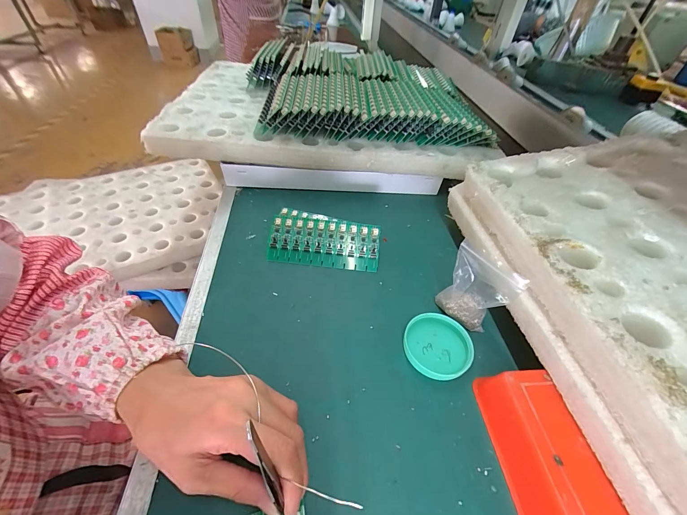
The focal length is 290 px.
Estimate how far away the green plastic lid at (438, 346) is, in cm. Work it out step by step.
Endpoints: (403, 346), (473, 346)
True size ≈ 7.2 cm
Size in the image = 473 - 403 = 70 px
Depth = focal length × true size / size in the image = 290 × 7.2 / 70 = 29.8 cm
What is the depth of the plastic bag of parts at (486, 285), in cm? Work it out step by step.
Endpoints: (460, 245), (526, 287)
True size ≈ 8.1 cm
Size in the image = √((526 - 460)² + (287 - 245)²) = 78 px
Depth = focal length × true size / size in the image = 290 × 8.1 / 78 = 30.1 cm
